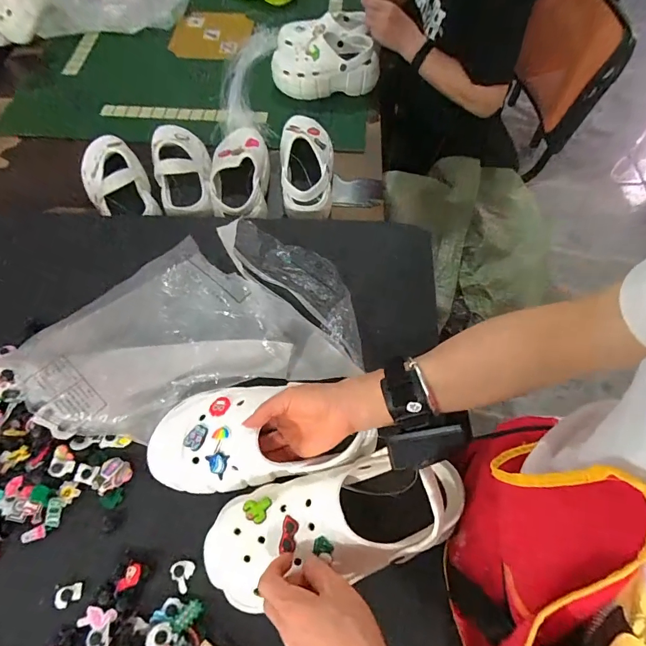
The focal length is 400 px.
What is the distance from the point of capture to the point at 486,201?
0.91 m

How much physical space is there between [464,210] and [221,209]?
534mm

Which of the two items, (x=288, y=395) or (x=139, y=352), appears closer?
(x=288, y=395)

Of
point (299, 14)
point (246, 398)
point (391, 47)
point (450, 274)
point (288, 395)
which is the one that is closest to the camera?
point (288, 395)

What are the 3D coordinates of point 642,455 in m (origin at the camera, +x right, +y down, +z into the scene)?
(0.142, 0.059, 0.179)

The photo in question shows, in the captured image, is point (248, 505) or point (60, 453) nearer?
point (248, 505)

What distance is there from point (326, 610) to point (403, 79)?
1.11 metres

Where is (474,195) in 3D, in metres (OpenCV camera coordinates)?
(0.341, -0.288, 0.911)

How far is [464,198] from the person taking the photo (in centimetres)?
91.3

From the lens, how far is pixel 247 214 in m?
0.74

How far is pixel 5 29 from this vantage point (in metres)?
1.03

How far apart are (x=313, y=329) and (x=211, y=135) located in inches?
23.93

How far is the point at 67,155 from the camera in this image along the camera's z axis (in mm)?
874

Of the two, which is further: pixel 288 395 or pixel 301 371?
pixel 301 371

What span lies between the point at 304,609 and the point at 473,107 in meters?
1.03

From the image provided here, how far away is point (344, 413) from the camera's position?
0.38 m

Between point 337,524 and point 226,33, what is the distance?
54.47 inches

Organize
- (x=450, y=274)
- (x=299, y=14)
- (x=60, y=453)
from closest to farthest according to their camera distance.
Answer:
1. (x=60, y=453)
2. (x=450, y=274)
3. (x=299, y=14)

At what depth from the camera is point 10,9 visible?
3.212ft

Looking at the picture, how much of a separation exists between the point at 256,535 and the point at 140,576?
157 millimetres

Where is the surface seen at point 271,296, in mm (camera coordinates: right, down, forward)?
(-77, -39, 597)

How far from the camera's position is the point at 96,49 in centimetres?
109.6

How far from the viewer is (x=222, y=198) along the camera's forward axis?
0.79 meters
